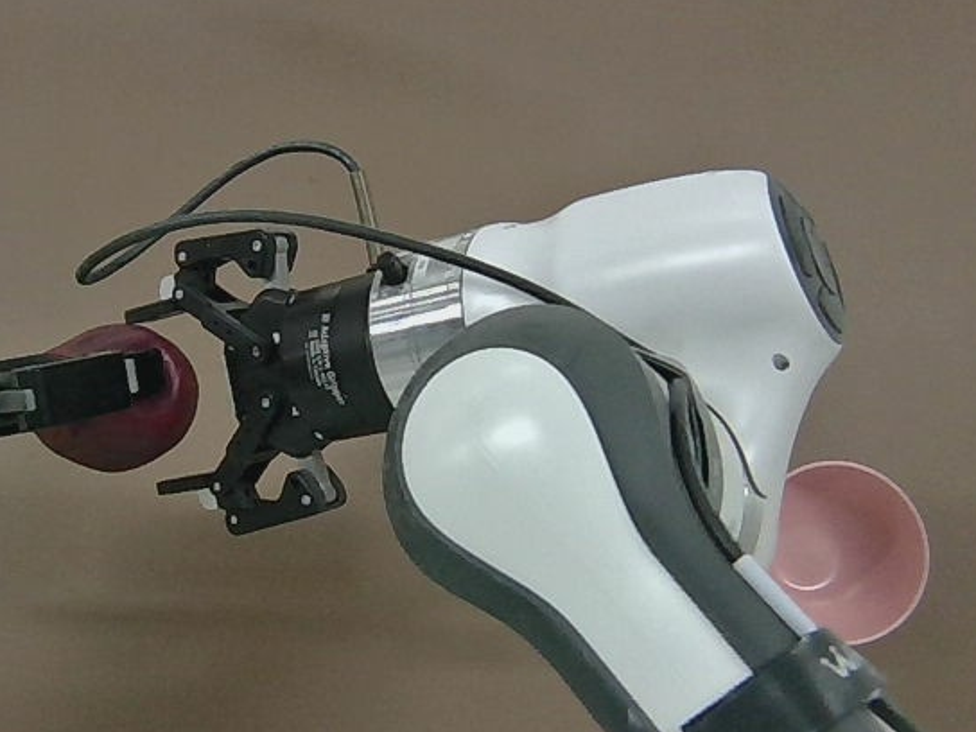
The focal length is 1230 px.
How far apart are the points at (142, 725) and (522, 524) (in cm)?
53.5
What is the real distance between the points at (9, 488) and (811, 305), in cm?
58.7
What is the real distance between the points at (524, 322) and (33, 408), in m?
0.235
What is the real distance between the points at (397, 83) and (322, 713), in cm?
46.0
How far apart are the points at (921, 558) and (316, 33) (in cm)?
56.1
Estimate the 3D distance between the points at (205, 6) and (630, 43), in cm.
32.1
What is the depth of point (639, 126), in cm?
91.7
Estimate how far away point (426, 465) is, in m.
0.400
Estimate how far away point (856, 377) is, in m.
0.890
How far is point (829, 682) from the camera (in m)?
0.343
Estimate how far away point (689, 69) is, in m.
0.925
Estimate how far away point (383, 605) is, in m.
0.860
